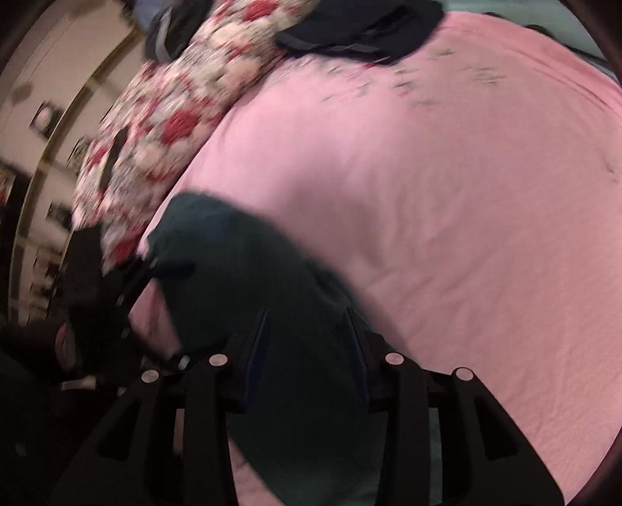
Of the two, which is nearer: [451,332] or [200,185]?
[451,332]

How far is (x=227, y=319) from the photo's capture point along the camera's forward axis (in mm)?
202

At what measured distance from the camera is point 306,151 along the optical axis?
0.909 ft

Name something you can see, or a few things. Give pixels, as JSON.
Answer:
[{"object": "pants", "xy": [241, 265]}]

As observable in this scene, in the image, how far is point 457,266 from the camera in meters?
0.162

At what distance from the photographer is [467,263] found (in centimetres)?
15.9

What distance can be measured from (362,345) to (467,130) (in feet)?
0.791

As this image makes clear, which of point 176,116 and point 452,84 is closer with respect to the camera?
point 452,84

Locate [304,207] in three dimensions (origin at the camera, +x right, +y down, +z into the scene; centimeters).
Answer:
(-0.3, -5.0, 24.9)

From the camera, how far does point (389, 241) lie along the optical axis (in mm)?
196

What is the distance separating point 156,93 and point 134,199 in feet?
0.708

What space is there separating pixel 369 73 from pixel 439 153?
191mm

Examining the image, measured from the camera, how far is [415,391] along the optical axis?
2.38 inches

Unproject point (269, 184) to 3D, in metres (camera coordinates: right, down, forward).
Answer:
(-0.047, -0.088, 0.287)

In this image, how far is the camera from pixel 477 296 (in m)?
0.147

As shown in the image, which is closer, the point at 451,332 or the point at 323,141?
the point at 451,332

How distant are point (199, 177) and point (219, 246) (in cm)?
22.4

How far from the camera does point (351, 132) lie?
0.254 meters
